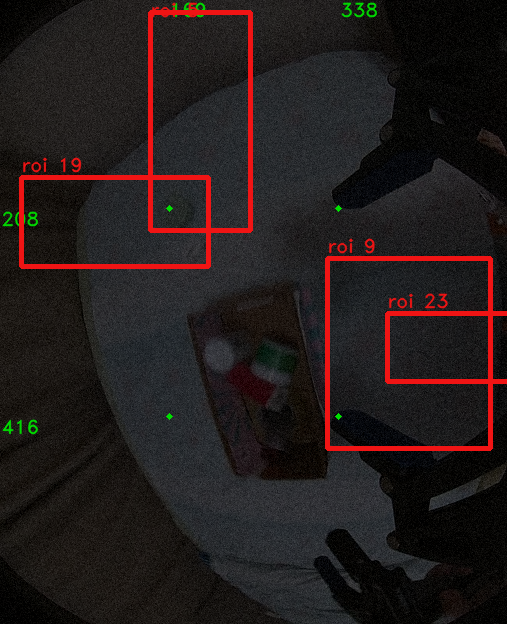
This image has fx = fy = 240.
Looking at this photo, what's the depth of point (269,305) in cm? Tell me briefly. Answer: Point (269,305) lies at roughly 40.9 centimeters from the camera.
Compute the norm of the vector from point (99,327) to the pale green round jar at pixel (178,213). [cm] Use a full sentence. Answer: The distance of point (99,327) from the pale green round jar at pixel (178,213) is about 41.9 centimeters.
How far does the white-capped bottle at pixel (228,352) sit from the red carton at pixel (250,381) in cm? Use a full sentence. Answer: A string stretched from the red carton at pixel (250,381) to the white-capped bottle at pixel (228,352) would measure 7.0 centimeters.
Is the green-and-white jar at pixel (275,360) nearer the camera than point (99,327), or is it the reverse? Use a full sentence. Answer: Depth-wise, of the green-and-white jar at pixel (275,360) and point (99,327), the nearer is the green-and-white jar at pixel (275,360).
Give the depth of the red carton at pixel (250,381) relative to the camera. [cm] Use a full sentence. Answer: From the look of it, the red carton at pixel (250,381) is 36.6 centimeters from the camera.
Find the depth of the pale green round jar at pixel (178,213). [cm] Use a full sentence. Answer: The scene depth at the pale green round jar at pixel (178,213) is 41.0 centimeters.
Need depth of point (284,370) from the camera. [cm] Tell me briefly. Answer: Looking through the camera, point (284,370) is about 35.0 centimeters away.
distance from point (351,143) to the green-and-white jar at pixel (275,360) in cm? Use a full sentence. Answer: The real-world distance between point (351,143) and the green-and-white jar at pixel (275,360) is approximately 38.6 centimeters.
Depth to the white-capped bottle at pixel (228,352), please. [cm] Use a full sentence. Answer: The white-capped bottle at pixel (228,352) lies at roughly 33.0 centimeters from the camera.
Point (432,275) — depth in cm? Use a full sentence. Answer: The estimated depth of point (432,275) from the camera is 31.1 centimeters.
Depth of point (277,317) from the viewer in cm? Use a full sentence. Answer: Relative to the camera, point (277,317) sits at a depth of 40.6 centimeters.
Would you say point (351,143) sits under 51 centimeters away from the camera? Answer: yes
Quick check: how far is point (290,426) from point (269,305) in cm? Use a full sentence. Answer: The vector from point (290,426) to point (269,305) has a length of 21.3 centimeters.
